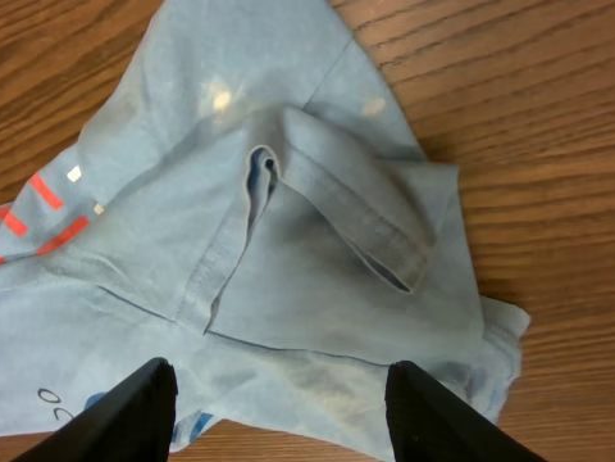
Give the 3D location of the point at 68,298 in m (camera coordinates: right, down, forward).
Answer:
(-0.139, 0.039, 0.232)

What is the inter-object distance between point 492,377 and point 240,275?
0.132 meters

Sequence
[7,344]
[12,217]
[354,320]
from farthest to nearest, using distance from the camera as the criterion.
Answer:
1. [7,344]
2. [12,217]
3. [354,320]

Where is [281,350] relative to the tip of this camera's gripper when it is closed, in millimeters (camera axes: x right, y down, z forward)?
(-7, 28, 121)

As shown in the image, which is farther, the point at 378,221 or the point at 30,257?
the point at 30,257

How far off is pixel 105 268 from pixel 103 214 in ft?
0.098

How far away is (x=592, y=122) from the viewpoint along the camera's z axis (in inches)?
7.06

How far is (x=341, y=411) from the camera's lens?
21.8cm

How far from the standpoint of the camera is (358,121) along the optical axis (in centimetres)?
19.0

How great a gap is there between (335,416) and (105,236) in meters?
0.155

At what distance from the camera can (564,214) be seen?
19.1 cm

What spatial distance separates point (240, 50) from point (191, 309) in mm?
130

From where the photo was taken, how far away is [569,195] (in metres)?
0.188

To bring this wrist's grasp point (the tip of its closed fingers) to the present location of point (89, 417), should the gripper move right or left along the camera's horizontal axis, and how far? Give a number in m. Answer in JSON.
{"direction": "left", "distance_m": 0.028}

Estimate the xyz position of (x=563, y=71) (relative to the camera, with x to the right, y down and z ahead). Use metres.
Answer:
(0.104, -0.065, 0.175)

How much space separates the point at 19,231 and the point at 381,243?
20.2cm

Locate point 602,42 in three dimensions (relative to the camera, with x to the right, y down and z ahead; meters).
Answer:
(0.116, -0.074, 0.171)

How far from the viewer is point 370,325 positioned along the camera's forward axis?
201mm

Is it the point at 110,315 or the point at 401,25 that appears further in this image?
the point at 110,315

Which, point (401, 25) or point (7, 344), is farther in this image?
point (7, 344)

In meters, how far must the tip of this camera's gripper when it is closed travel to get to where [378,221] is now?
0.107

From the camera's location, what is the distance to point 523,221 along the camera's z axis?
7.64 inches

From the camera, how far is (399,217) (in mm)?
186

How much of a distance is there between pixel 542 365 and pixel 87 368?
0.253 m

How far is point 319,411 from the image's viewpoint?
220 mm

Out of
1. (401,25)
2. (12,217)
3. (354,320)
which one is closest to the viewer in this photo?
(401,25)

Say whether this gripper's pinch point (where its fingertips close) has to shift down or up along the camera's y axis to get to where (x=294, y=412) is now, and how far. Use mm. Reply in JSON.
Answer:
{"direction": "down", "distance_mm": 64}
